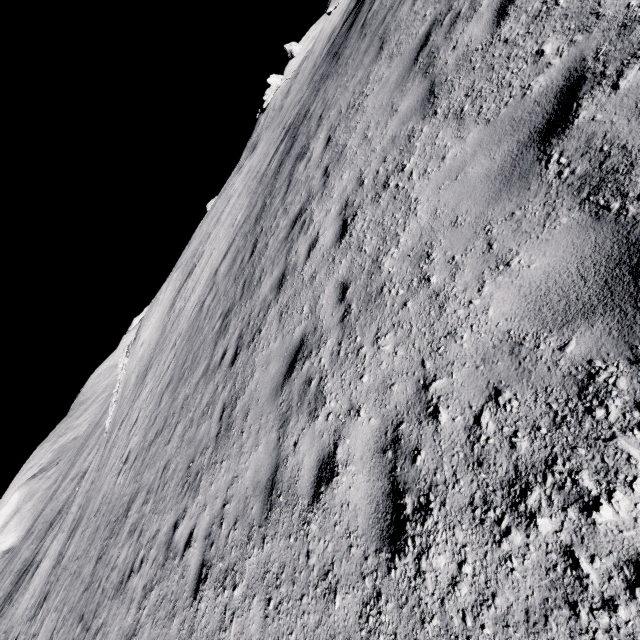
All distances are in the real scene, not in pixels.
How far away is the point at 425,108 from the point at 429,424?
4387 millimetres

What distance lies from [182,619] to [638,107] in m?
7.73

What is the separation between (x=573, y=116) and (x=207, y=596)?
6.79 metres

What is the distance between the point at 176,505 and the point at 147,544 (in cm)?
183

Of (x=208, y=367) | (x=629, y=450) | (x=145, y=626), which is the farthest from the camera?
(x=208, y=367)

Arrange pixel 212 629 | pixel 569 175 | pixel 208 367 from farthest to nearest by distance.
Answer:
1. pixel 208 367
2. pixel 212 629
3. pixel 569 175

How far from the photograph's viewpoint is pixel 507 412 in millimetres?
2121

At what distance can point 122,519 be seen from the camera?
11.4m

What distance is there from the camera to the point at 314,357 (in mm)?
4500

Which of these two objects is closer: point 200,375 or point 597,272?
point 597,272

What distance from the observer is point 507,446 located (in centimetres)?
204

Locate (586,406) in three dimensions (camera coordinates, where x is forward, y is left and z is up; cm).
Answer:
(179, -149, -48)

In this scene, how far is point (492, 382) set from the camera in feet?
7.48

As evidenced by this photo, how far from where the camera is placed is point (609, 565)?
1.50 m

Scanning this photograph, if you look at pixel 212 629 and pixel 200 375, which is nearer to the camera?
pixel 212 629

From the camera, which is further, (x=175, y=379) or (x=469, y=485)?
(x=175, y=379)

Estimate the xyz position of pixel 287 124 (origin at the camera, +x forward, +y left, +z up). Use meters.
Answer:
(17.34, 1.76, 10.60)

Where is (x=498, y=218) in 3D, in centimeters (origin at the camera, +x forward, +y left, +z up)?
(278, -155, 88)

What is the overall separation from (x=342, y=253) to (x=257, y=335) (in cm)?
288

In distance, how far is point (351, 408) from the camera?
344cm

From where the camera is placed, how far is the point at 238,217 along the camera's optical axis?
674 inches

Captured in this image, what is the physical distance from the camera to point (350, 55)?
1026cm

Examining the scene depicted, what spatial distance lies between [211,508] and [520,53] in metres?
7.48
